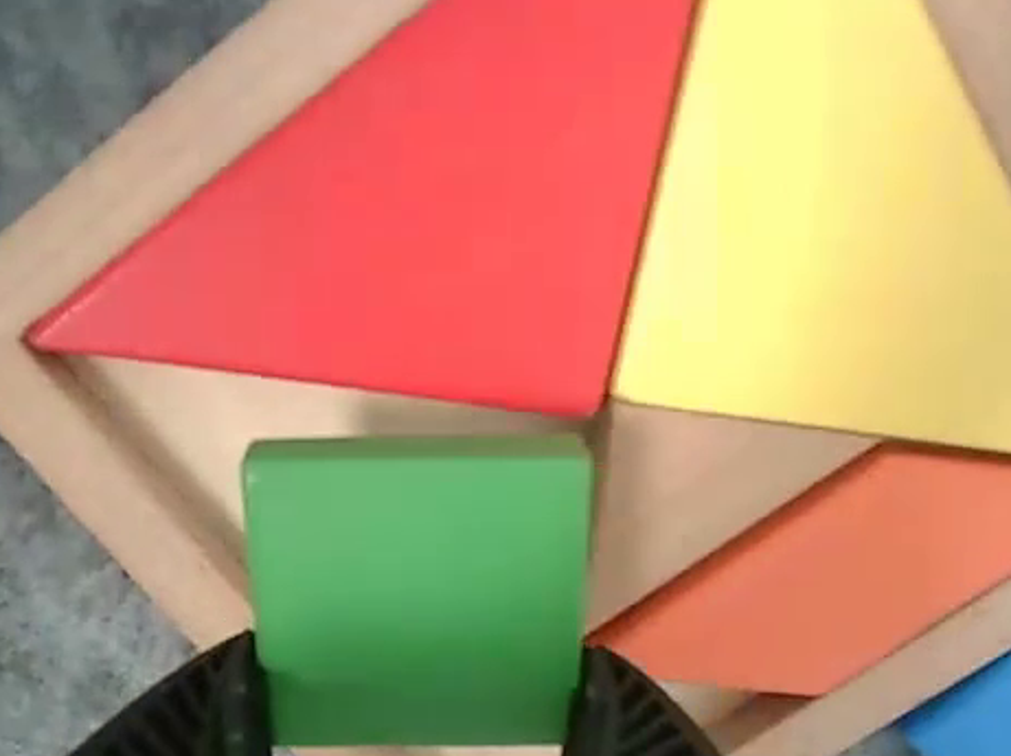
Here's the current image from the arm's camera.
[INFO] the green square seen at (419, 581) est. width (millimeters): 38
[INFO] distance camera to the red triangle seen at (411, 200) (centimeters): 11.4
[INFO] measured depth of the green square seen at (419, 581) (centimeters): 11.1
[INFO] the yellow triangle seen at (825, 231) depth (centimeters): 11.5
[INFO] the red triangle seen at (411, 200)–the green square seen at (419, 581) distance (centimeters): 4.4
